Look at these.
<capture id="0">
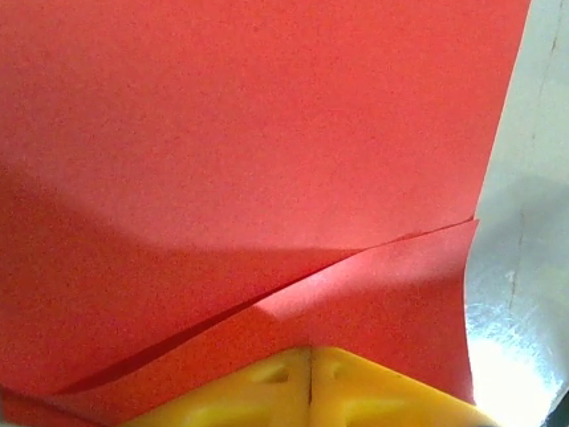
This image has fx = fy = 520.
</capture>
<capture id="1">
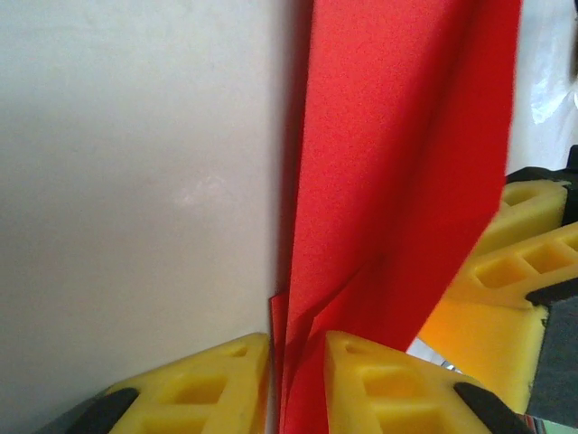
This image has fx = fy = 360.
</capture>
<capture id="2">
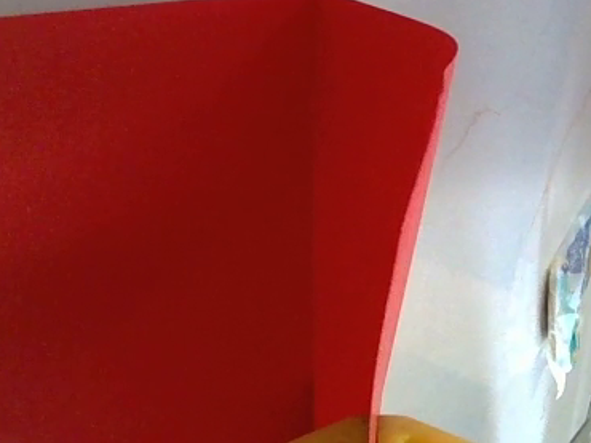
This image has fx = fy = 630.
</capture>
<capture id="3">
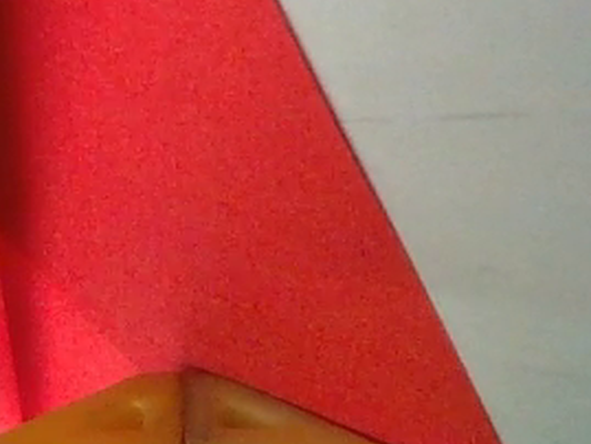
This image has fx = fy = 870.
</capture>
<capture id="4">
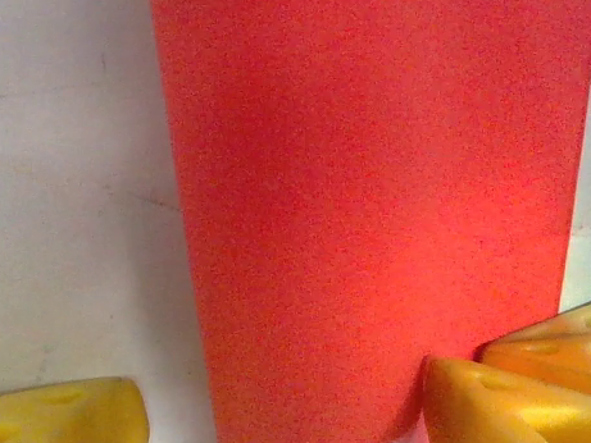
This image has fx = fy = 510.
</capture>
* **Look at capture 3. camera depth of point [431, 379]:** 2.8 in
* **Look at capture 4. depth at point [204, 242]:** 3.2 in
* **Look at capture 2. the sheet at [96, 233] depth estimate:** 4.2 in
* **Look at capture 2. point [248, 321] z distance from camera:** 5.5 in
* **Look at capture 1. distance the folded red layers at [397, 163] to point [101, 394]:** 3.5 in
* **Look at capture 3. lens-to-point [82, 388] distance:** 4.4 in
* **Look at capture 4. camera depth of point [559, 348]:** 4.3 in
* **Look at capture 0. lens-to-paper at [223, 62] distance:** 2.4 in
